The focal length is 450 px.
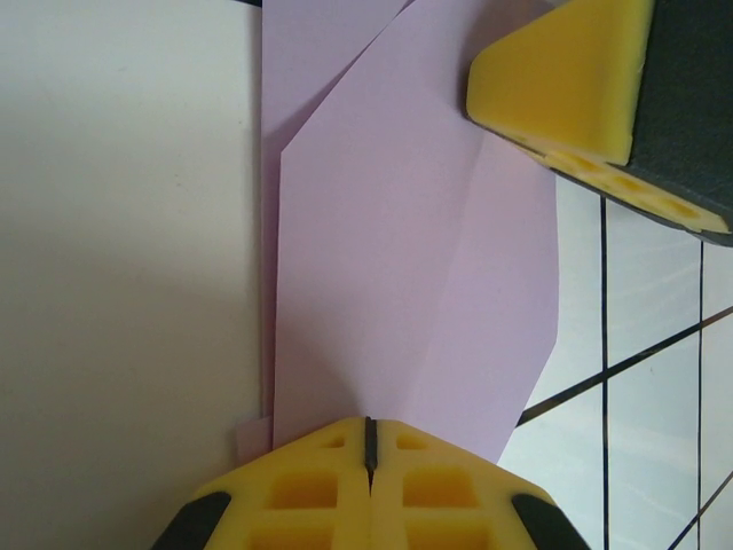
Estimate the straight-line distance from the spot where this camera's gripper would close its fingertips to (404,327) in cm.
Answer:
2.6

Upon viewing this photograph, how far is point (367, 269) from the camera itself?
0.316ft

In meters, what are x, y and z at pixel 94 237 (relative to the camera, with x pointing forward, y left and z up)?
(0.066, 0.040, 0.006)

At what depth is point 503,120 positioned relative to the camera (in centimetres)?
10.0

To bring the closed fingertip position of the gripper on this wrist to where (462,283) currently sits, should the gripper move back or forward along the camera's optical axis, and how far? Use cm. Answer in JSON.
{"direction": "forward", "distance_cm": 2.1}

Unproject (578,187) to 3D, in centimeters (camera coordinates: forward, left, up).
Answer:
(14.6, -7.0, 2.9)

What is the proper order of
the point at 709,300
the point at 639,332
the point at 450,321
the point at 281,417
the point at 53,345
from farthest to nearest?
the point at 709,300
the point at 639,332
the point at 450,321
the point at 281,417
the point at 53,345

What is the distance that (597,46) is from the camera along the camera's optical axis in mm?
84

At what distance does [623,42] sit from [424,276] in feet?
0.19

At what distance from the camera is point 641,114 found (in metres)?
0.08

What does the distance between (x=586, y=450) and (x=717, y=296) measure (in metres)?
0.14

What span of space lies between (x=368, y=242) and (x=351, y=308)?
14 millimetres

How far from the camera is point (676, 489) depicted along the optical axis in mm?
213

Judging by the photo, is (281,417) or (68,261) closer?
(68,261)

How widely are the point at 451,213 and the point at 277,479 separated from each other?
0.233 feet

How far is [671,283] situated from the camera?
19.8cm

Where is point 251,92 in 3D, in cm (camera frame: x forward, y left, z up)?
(7.9, 2.0, 3.2)

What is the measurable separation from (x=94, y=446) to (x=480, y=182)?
99 millimetres

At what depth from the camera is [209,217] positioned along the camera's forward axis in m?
0.08

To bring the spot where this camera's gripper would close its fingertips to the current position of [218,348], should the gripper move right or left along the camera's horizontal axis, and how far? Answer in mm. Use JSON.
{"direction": "left", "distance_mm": 27}

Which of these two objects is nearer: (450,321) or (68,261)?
(68,261)

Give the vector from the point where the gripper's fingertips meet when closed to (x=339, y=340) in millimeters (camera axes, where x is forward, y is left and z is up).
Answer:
(-1, 6, 21)

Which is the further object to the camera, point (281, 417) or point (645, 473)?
point (645, 473)

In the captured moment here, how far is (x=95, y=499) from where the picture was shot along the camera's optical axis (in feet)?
0.22

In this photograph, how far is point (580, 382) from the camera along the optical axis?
0.15 meters

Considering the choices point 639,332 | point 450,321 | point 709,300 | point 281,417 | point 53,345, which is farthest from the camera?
point 709,300

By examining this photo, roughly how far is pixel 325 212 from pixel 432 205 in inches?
1.16
